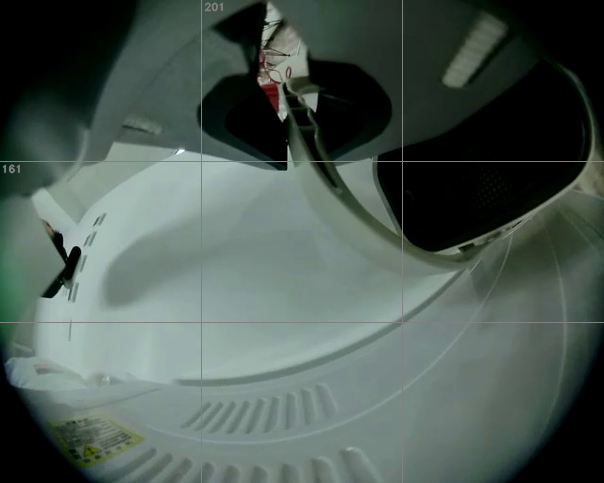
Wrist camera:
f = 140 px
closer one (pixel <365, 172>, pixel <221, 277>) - pixel <221, 277>
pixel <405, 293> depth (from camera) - 19.5 cm
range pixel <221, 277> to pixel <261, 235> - 10.6 cm
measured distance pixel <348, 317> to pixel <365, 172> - 37.4 cm
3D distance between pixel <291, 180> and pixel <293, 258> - 21.3 cm
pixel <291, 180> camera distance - 34.2 cm
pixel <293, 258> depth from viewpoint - 23.6 cm
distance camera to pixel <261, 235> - 26.4 cm
